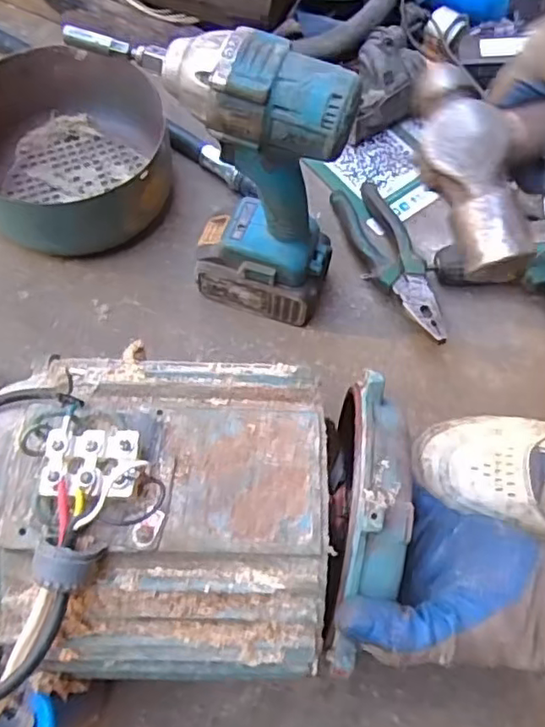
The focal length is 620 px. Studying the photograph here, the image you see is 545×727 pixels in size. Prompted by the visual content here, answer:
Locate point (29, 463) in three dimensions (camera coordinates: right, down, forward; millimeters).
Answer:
(-123, 51, 314)

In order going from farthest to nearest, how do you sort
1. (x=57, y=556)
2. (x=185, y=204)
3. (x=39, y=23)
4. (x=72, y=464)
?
(x=39, y=23), (x=185, y=204), (x=72, y=464), (x=57, y=556)

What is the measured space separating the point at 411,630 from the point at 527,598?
6.5cm

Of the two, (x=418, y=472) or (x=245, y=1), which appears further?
(x=245, y=1)

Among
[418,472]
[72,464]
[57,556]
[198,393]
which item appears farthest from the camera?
[418,472]

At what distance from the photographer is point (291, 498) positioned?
1.041 feet

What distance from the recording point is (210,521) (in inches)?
12.18

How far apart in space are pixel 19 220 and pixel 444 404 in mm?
400

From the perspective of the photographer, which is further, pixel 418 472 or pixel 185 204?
pixel 185 204

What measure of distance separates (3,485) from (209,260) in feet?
0.892

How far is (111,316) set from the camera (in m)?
0.565

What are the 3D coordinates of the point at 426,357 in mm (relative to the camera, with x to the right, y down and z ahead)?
(140, -6, 564)

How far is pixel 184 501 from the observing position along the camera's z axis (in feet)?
1.027

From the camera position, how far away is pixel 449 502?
0.457 metres

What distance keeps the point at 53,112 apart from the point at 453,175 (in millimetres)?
469

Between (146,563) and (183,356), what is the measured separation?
27.0cm

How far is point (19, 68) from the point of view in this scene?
0.579 m

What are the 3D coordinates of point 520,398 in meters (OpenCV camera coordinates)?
(0.219, 0.030, 0.550)

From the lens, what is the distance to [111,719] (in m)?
0.426

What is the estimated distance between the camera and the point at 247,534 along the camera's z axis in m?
0.308

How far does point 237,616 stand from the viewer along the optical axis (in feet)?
1.015

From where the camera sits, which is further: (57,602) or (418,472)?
(418,472)

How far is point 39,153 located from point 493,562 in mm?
568
